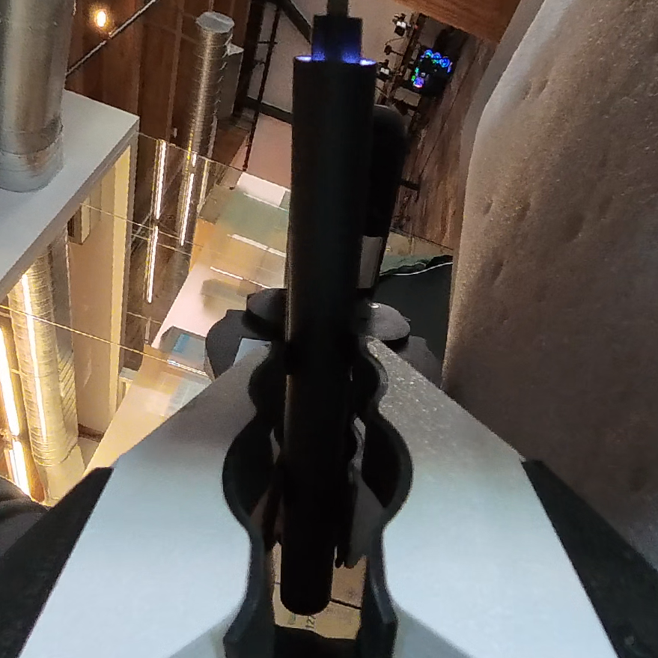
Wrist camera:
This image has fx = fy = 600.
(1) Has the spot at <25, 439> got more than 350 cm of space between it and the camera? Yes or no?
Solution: Yes.
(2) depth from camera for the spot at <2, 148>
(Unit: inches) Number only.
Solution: 124.7
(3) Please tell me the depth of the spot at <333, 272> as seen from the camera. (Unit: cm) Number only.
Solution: 13.4
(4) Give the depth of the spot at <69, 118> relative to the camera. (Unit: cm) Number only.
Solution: 394.0
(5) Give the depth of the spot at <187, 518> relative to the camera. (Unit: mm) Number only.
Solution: 82
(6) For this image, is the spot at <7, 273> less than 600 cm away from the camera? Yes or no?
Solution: Yes.
